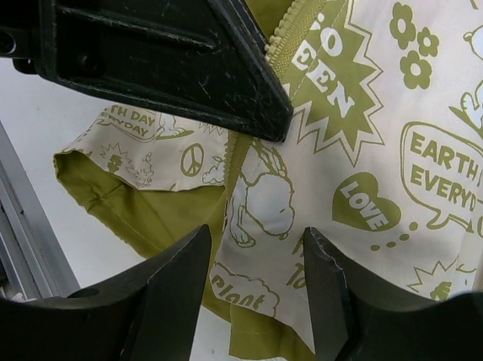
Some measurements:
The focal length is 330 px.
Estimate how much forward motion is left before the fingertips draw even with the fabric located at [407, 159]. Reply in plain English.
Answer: Moving straight along its axis, the tool tip reaches the level of the fabric located at [407, 159] after 12 mm.
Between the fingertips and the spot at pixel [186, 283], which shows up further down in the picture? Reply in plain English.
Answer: In the picture, the spot at pixel [186, 283] appears further down.
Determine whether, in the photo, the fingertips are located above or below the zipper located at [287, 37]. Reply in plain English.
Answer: The fingertips appear below the zipper located at [287, 37] in the photo.
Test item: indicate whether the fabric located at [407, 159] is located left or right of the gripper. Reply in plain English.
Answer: To bring the tool in line with the fabric located at [407, 159], nudge it right.
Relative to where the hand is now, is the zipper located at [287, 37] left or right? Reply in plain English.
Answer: To reach the zipper located at [287, 37], the hand has to go right.
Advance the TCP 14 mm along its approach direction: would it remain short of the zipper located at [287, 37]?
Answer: yes
